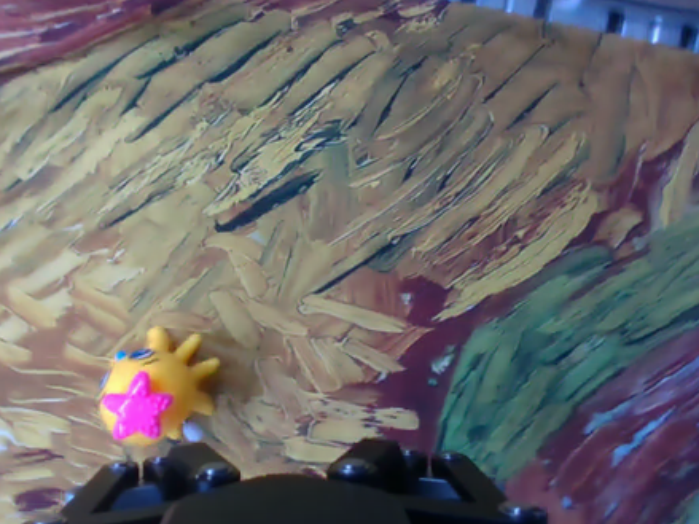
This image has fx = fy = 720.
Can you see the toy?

Yep.

